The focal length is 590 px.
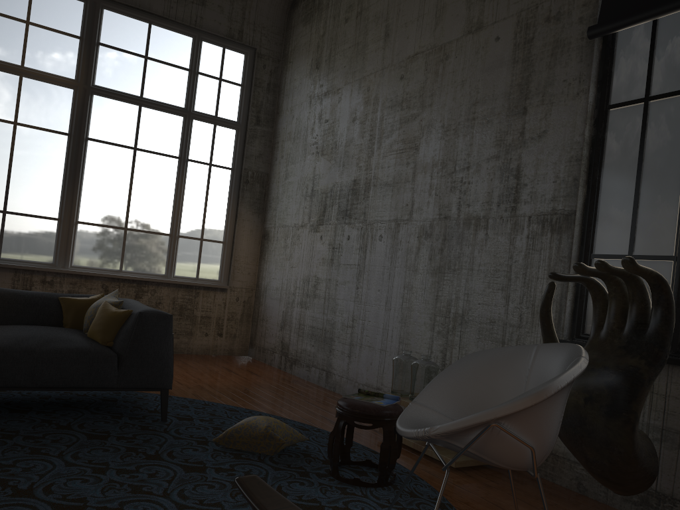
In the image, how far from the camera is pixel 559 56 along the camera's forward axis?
4.35m

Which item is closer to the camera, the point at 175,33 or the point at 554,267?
the point at 554,267

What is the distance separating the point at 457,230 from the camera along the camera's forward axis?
16.6 ft

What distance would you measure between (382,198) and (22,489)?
4162mm

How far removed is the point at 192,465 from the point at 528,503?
2032 millimetres

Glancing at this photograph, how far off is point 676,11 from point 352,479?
3.41 m

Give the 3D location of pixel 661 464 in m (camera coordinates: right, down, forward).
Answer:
(1.87, 1.11, 3.42)

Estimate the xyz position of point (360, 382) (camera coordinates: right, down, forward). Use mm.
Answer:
(214, 1116, 6035)

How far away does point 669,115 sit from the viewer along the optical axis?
3.71 m

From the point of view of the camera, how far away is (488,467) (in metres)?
4.21

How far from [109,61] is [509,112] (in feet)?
16.9

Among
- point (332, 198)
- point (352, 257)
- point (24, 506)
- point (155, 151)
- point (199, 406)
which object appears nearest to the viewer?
point (24, 506)

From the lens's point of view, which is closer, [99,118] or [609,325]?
[609,325]

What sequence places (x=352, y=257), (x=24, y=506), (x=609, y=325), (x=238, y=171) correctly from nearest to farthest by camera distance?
(x=24, y=506) → (x=609, y=325) → (x=352, y=257) → (x=238, y=171)

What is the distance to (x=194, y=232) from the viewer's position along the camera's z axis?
8.01m

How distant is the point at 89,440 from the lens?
3.78m

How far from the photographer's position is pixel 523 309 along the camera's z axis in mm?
4382

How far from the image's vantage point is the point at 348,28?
700 cm

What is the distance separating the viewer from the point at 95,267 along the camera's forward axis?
737 cm

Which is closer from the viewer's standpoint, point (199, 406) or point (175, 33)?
point (199, 406)

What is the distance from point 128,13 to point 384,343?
5.29m

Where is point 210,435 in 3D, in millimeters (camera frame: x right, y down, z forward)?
(-920, 1154, 4193)

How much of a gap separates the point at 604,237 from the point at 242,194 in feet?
17.7
